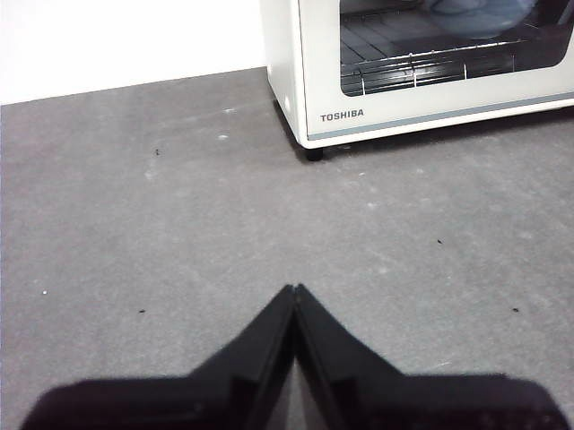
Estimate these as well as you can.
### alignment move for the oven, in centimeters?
Right 5.9 cm, then up 6.6 cm.

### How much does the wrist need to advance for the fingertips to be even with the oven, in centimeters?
About 27.5 cm.

